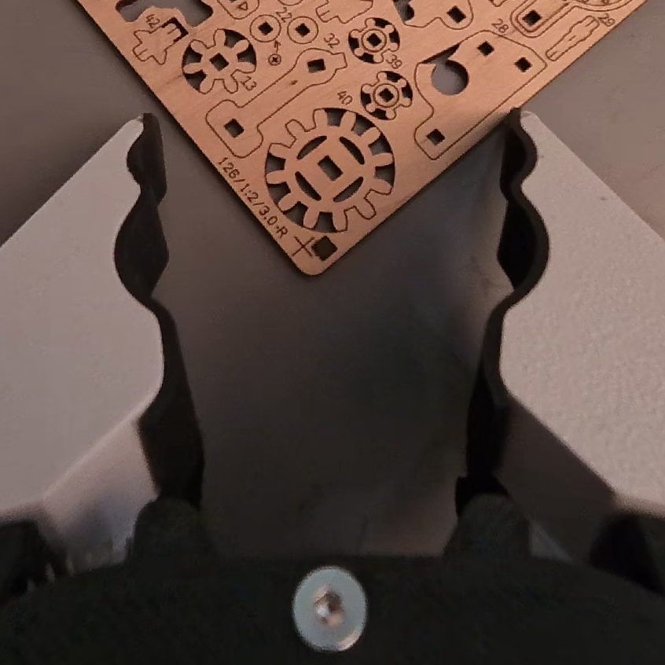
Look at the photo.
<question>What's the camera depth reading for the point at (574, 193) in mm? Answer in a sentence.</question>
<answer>Along the camera's viewing axis, the point at (574, 193) is 102mm out.</answer>
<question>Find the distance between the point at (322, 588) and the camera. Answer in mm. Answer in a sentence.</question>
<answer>Looking through the camera, the point at (322, 588) is about 60mm away.</answer>
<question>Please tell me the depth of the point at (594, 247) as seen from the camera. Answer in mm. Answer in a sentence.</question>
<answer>The point at (594, 247) lies at roughly 93mm from the camera.</answer>
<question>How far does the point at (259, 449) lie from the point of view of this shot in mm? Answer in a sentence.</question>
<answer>The camera sees the point at (259, 449) at a depth of 145mm.</answer>
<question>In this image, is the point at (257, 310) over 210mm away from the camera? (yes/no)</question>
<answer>no</answer>
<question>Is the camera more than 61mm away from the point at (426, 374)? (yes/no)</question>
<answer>yes</answer>
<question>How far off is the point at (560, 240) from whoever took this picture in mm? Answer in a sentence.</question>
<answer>The point at (560, 240) appears at a camera distance of 94mm.</answer>
